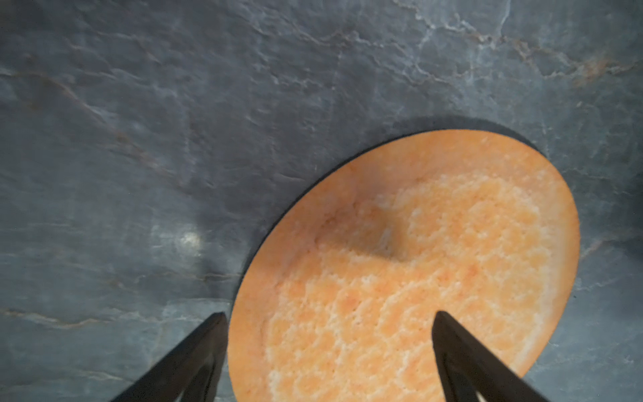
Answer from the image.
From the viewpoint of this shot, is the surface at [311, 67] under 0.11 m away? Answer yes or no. Yes
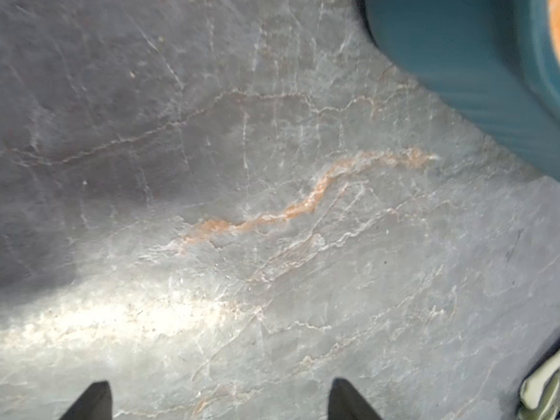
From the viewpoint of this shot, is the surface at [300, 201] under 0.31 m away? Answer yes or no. Yes
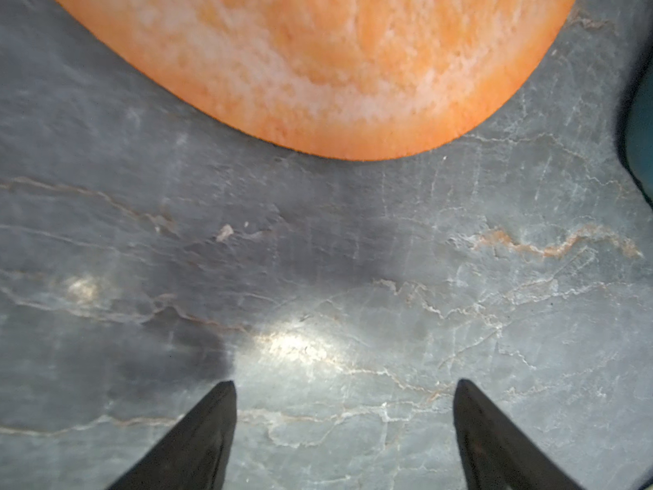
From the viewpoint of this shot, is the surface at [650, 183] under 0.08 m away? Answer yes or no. No
